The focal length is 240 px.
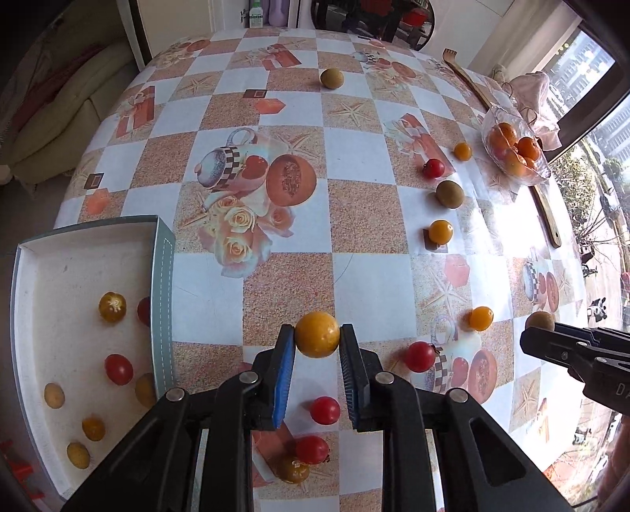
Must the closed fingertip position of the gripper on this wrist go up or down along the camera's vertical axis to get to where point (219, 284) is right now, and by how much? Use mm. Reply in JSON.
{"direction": "up", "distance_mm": 23}

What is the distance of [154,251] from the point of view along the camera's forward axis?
12.8cm

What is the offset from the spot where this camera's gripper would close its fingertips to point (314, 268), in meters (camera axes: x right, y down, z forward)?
(-0.002, -0.035, 0.046)

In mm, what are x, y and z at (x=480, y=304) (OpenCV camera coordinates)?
(151, 33, 187)

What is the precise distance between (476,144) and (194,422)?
387mm

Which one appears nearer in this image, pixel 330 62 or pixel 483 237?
pixel 483 237

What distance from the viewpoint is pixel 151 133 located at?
191mm

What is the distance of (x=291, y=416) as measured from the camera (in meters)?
0.15

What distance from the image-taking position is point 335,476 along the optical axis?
5.37 inches

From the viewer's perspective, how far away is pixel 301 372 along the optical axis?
0.512ft

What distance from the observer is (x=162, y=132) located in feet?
0.63

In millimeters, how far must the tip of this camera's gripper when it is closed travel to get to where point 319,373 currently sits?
46

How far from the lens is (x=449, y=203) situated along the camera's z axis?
0.19 meters

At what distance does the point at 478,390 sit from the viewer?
0.544 ft

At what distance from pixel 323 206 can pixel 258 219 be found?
0.05 metres

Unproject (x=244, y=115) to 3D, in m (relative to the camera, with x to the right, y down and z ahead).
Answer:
(-0.075, -0.158, 0.207)

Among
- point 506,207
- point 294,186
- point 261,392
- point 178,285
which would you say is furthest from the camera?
point 506,207

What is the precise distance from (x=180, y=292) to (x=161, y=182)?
0.10 m

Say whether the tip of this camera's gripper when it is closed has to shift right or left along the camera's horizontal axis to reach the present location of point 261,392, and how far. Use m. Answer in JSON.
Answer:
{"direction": "left", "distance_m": 0.019}

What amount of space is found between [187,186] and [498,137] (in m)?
0.35

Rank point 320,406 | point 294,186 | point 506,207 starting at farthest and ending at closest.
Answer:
point 506,207
point 294,186
point 320,406

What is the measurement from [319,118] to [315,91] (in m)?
0.06

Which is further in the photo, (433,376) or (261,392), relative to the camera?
(433,376)

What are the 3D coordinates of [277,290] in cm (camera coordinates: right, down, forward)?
(-2.8, 1.5, 16.9)

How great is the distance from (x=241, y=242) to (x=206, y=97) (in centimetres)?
20.1

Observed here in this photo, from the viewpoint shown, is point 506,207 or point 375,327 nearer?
point 375,327

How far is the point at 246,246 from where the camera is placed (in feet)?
0.57
